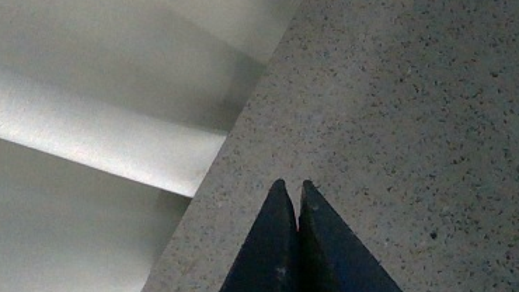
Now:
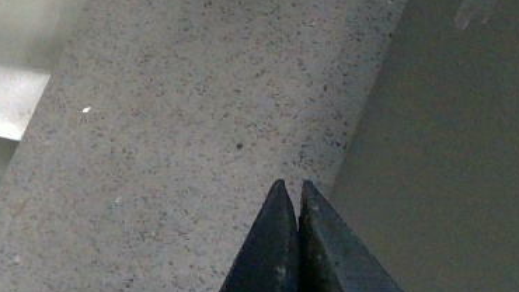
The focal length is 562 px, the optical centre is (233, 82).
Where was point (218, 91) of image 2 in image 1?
[409, 174]
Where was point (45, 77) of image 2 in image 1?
[221, 138]
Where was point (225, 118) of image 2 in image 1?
[417, 203]
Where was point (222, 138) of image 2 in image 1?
[413, 224]
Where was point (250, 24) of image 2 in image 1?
[447, 106]
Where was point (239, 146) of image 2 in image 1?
[432, 236]
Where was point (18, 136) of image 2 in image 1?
[192, 194]
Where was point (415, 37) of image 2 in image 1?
out of view
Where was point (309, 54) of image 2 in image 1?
[518, 145]
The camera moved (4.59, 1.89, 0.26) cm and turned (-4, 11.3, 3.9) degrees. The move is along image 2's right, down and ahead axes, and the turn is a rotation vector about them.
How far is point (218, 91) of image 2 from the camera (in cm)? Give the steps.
Match in image 1: (409, 174)
Lens distortion: small
Corrected for the turn = (409, 174) rotated by (4, -11.3, -3.9) degrees = (296, 123)
Shift in x = 296 - 218 = 78 px
Pixels from centre = 296 - 233 = 63 px
Depth = (focal length · move right - pixels from centre · move ahead) / shift = (562 · 4.59 - 63 · 0.26) / 78 = (2579.58 - 16.38) / 78 = 2563.2 / 78 = 32.9 cm
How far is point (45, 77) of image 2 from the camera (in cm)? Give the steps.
Match in image 1: (221, 138)
Lens distortion: small
Corrected for the turn = (221, 138) rotated by (4, -11.3, -3.9) degrees = (111, 104)
Shift in x = 111 - 45 = 66 px
Pixels from centre = 111 - 233 = -122 px
Depth = (focal length · move right - pixels from centre · move ahead) / shift = (562 · 4.59 - (-122) · 0.26) / 66 = (2579.58 - (-31.72)) / 66 = 2611.3 / 66 = 39.6 cm
